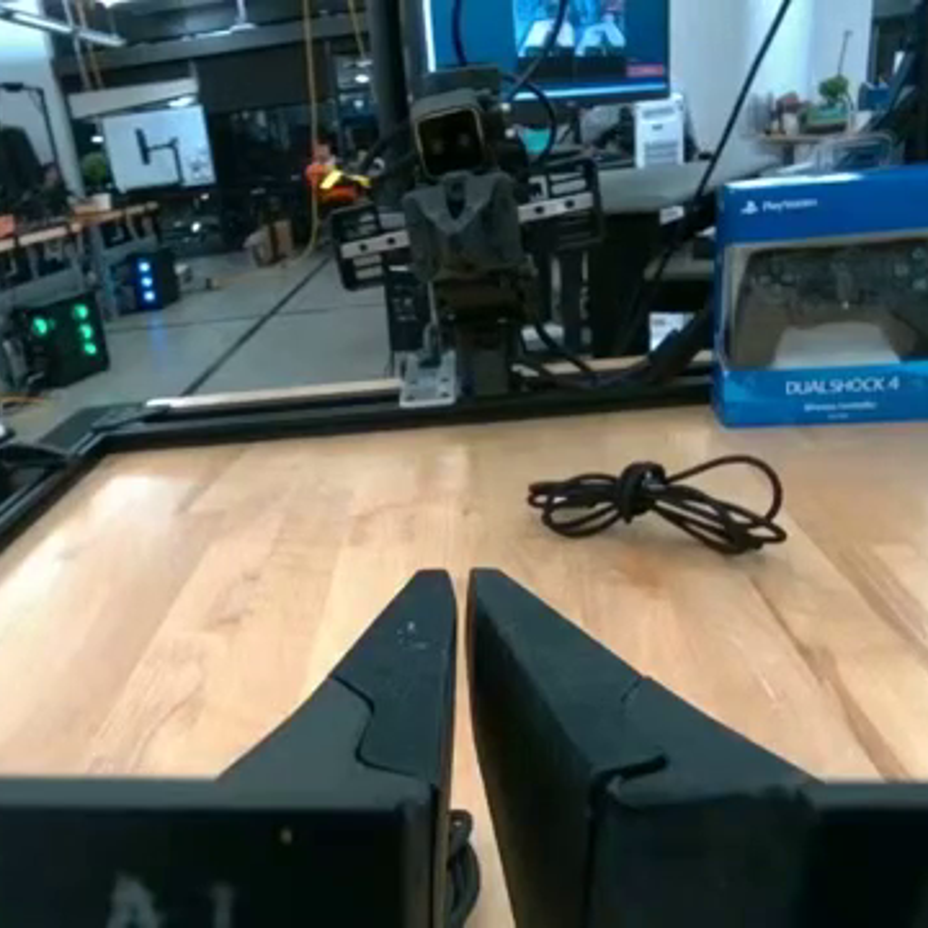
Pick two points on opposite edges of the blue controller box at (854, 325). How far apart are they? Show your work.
Actual size: about 18.3 cm
Opposite edges: (851, 174), (857, 421)
Size in the image = sqrt((857 - 851)^2 + (421 - 174)^2) = 247 px
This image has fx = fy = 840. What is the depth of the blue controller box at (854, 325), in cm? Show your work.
Depth = focal length * actual size / size in the image = 840 * 18.3 / 247 = 62.2 cm
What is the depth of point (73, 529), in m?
0.62
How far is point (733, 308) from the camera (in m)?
0.64
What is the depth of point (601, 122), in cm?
141.9
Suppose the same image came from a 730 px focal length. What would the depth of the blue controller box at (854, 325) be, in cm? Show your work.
Depth = focal length * actual size / size in the image = 730 * 18.3 / 247 = 54.1 cm
